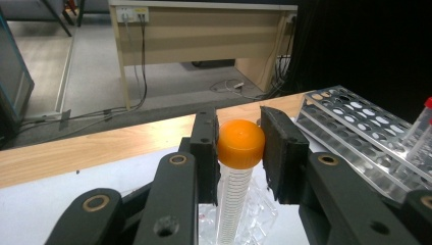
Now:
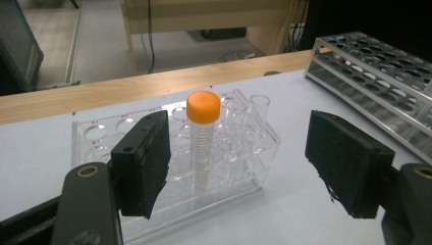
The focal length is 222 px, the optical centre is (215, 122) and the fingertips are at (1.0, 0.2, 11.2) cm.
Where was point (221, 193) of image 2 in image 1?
out of view
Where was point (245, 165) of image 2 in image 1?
[246, 233]
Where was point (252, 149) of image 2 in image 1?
[253, 223]
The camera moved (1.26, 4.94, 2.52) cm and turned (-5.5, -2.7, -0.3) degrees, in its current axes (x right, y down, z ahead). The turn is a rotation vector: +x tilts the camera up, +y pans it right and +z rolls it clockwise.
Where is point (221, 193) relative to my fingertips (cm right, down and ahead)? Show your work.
Same point in image 1: out of view, so can't triangulate
Depth by eye ≈ 21.0 cm
Right of the camera = (x − centre x) × depth / focal length = (221 − 215) × 21.0 / 222 = 0.6 cm
Down from the camera = (y − centre y) × depth / focal length = (193 − 122) × 21.0 / 222 = 6.7 cm
Offset = (right, down, depth) − fingertips = (0.6, 6.7, 21.0) − (1.0, 0.2, 11.2) = (-0.4, 6.5, 9.8) cm
Between the fingers? no
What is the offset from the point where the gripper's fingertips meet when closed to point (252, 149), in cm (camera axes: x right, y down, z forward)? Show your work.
Same point in image 1: (253, 223)
Lens distortion: small
With the camera's turn undone = (253, 223) rotated by (5.5, 2.7, 0.3) degrees = (262, 199)
Disparity in y = 199 − 149 = 50 px
Pixels from centre = 199 − 122 = 77 px
Depth = (focal length × move down − pixels from centre × move ahead) / disparity = (222 × 4.94 − 77 × 2.52) / 50 = (1096.68 − 194.04) / 50 = 902.64 / 50 = 18.1 cm
Right of the camera = (x − centre x) × depth / focal length = (252 − 215) × 18.1 / 222 = 3.0 cm
Down from the camera = (y − centre y) × depth / focal length = (149 − 122) × 18.1 / 222 = 2.2 cm
Offset = (right, down, depth) − fingertips = (3.0, 2.2, 18.1) − (1.0, 0.2, 11.2) = (2.0, 2.0, 6.9) cm
Between the fingers? no
